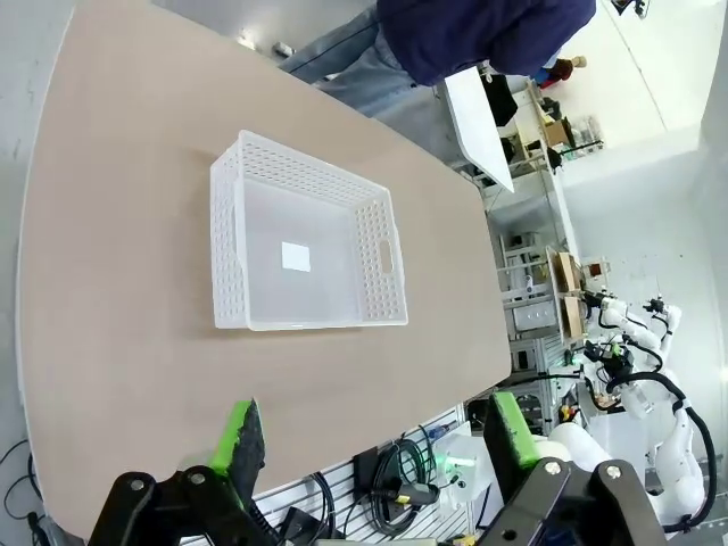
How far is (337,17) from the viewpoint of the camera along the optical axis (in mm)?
2485

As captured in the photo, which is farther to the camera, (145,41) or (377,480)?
(377,480)

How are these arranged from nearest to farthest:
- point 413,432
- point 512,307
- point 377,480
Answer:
point 377,480, point 413,432, point 512,307

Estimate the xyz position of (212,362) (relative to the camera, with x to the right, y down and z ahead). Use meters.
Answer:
(-0.160, 0.088, 0.410)

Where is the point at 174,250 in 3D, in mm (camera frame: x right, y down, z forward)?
(-198, -30, 400)

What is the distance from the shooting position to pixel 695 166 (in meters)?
2.932

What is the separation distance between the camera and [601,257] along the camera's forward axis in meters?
4.134

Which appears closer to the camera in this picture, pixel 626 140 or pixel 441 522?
pixel 441 522

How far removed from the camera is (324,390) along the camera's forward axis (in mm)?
533

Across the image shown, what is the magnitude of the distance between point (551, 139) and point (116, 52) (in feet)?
13.263

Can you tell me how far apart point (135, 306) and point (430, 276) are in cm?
60.4

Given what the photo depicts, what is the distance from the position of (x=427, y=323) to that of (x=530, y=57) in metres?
0.721

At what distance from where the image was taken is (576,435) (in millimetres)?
832

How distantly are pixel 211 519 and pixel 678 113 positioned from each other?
4.807 metres

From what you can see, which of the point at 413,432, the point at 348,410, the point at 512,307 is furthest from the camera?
the point at 512,307

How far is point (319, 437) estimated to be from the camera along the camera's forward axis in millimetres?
506

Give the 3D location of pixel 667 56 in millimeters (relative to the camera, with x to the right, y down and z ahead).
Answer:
(3268, -2400, 3078)

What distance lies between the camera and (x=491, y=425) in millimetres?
135

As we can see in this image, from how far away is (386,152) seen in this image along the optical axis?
0.807m

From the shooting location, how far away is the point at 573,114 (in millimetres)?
3951

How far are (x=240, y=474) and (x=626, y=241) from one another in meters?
4.840

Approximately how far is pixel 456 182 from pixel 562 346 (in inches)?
83.19
